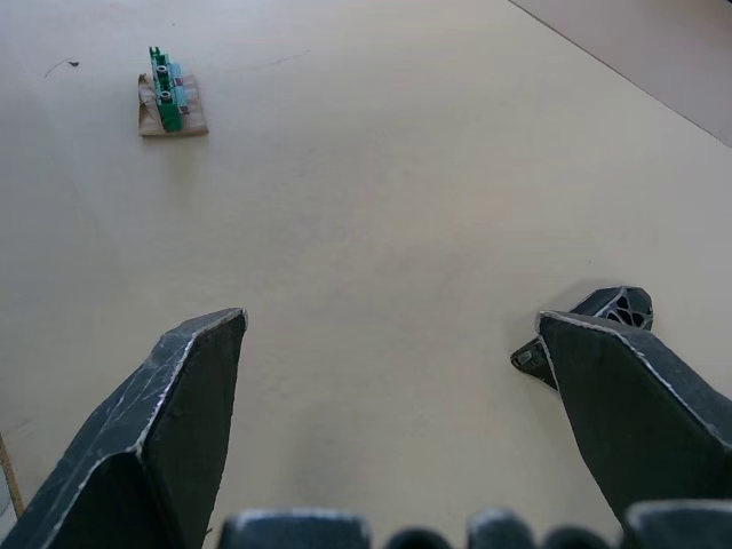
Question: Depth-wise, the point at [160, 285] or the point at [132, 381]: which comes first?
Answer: the point at [132, 381]

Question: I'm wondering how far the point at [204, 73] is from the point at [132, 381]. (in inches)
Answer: 9 inches

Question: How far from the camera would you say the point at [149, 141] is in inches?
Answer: 8 inches

